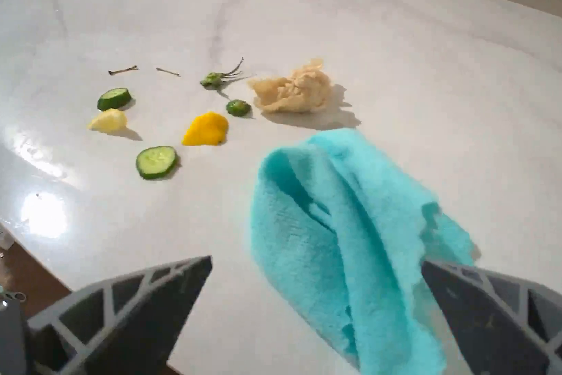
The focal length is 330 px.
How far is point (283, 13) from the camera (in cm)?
46.7
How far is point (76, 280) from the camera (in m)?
0.158
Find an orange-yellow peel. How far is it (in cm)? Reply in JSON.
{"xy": [205, 129], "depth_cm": 24.7}
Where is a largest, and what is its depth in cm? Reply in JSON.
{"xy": [156, 162], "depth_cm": 22.2}
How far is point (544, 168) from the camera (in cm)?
25.9
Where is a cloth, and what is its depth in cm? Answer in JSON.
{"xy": [344, 240], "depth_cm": 15.8}
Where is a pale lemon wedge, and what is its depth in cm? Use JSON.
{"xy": [109, 121], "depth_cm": 24.3}
